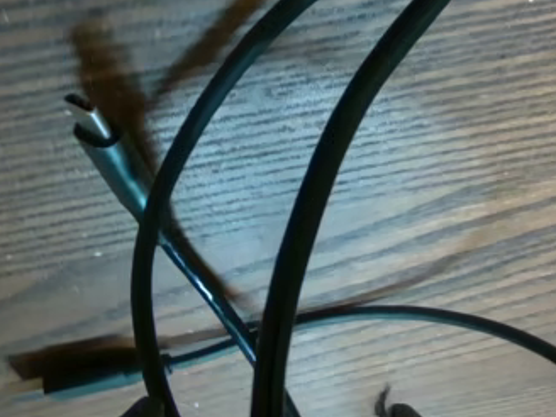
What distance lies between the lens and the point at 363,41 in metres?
0.107

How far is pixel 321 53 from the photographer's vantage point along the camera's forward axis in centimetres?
10.7

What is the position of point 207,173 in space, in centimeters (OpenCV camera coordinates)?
(-1.6, -0.8, 12.4)

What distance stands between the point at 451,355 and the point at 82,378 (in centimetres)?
12.4

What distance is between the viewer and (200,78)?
0.109 metres

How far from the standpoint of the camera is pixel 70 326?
0.513 ft

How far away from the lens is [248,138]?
0.391ft

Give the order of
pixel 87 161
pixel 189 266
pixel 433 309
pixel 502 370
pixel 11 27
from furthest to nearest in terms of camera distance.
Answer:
pixel 502 370
pixel 433 309
pixel 189 266
pixel 87 161
pixel 11 27

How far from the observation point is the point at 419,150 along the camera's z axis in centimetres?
12.6

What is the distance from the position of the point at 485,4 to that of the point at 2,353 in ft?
0.514

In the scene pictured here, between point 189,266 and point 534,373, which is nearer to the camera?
point 189,266

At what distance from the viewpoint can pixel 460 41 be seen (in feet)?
0.357

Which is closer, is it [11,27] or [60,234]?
[11,27]

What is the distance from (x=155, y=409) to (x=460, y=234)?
0.093 meters

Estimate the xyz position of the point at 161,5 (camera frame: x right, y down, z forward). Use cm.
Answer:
(-2.0, -3.6, 9.8)

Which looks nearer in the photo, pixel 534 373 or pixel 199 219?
pixel 199 219

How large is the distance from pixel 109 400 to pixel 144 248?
9.1 cm

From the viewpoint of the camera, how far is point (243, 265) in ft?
0.481

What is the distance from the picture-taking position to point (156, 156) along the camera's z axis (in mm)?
120

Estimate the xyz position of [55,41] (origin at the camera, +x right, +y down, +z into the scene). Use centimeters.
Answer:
(-4.0, -3.0, 10.1)

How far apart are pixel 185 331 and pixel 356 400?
0.261 ft

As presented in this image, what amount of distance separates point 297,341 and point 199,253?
0.052 m

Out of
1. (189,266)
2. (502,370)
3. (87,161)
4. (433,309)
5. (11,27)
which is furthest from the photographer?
(502,370)
